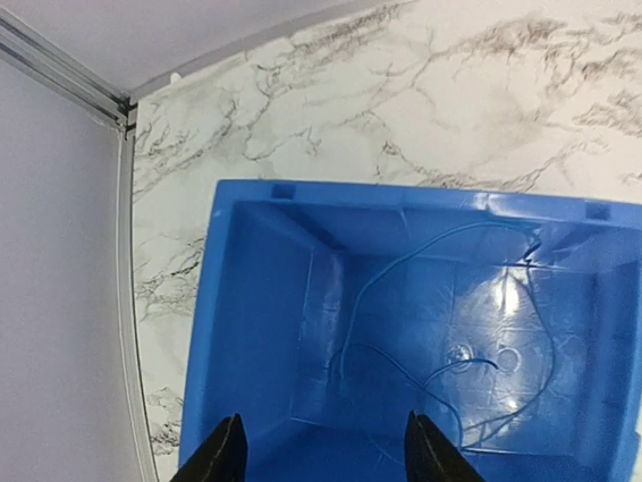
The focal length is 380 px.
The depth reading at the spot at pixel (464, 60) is 0.272 m.
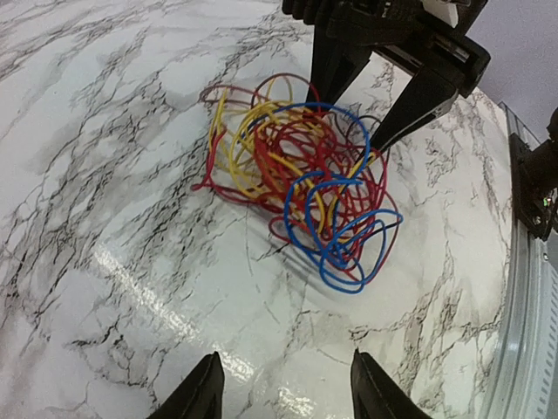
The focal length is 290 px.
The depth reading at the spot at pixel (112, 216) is 0.149 m.
